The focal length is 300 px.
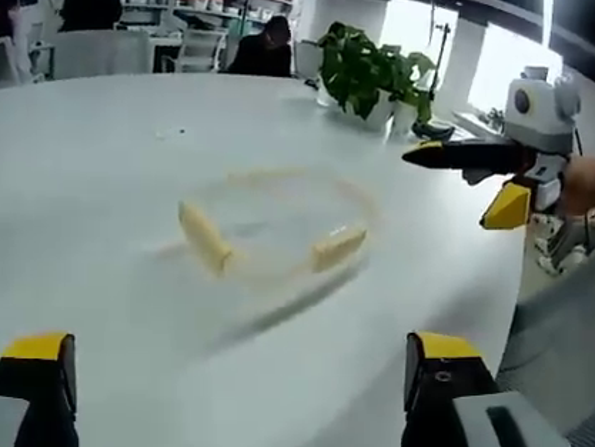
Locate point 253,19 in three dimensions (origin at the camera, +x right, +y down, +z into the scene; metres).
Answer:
(-0.658, -3.494, 4.303)

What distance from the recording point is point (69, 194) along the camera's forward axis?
0.921ft

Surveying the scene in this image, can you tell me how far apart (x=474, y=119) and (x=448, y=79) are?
1326mm

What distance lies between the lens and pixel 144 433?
5.25 inches

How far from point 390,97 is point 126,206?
0.759m

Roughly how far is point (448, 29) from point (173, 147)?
2554 mm

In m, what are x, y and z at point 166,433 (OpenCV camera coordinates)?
(-0.073, 0.132, 0.139)

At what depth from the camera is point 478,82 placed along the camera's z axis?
13.247 feet

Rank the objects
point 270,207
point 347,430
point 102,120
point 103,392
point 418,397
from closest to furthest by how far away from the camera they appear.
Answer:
1. point 418,397
2. point 103,392
3. point 347,430
4. point 270,207
5. point 102,120

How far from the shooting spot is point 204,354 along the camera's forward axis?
195 millimetres

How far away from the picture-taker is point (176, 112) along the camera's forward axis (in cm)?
58.8

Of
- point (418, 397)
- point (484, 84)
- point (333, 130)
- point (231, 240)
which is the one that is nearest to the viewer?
point (418, 397)

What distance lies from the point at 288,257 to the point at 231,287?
7.4cm

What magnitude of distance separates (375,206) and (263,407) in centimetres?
34.1

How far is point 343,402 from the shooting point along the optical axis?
0.192m

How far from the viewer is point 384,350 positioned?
0.239 m

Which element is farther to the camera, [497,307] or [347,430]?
[497,307]

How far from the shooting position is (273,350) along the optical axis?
21.5 cm

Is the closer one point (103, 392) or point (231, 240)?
point (103, 392)

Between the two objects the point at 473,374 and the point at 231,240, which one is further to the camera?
the point at 231,240

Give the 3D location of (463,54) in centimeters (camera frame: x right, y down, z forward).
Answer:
(305.3, -281.2, 413.1)

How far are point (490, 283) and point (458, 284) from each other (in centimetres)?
7.0

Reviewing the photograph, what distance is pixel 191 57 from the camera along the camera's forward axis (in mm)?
2657
